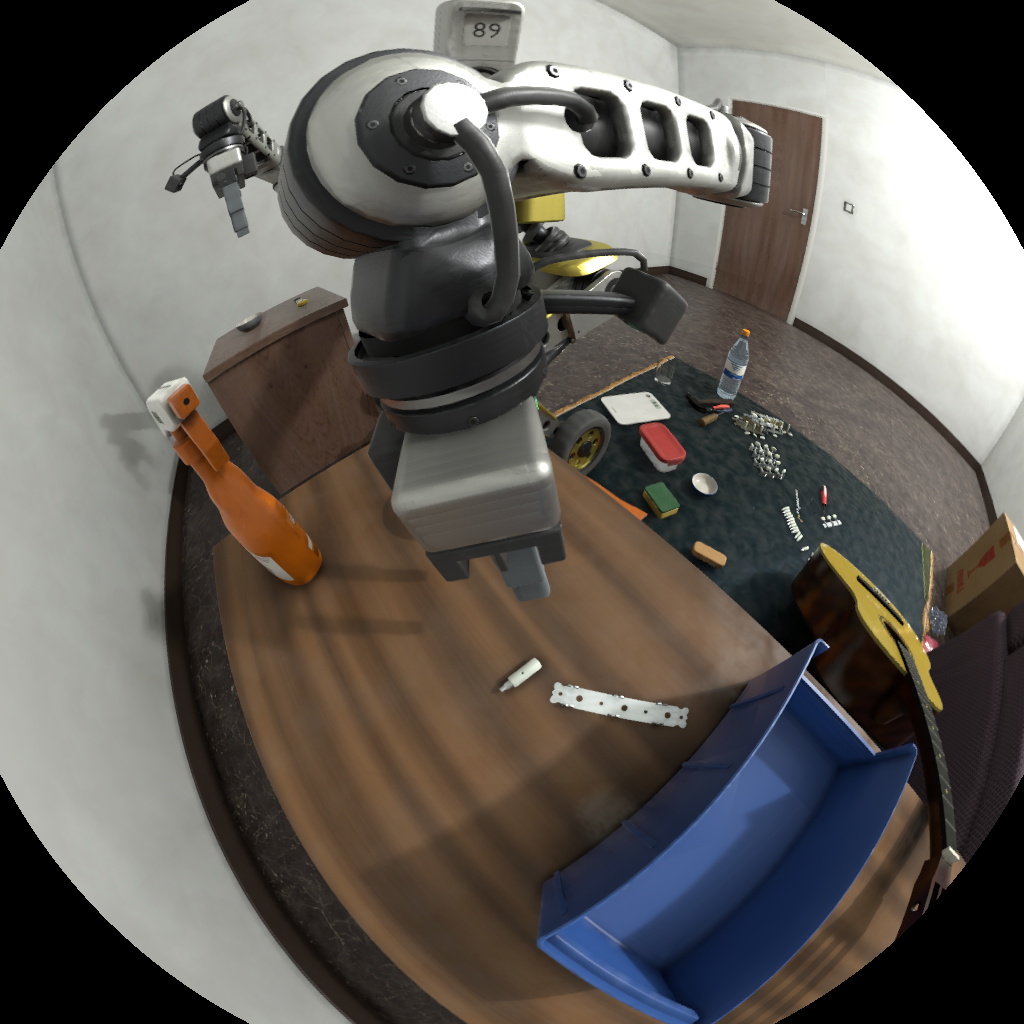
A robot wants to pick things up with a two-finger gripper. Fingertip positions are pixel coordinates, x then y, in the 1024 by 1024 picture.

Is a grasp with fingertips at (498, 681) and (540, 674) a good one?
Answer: No

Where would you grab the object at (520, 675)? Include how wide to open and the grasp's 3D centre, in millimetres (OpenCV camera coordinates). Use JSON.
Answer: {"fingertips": [[506, 662], [532, 693]], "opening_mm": 31, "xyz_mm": [6, 124, 238]}

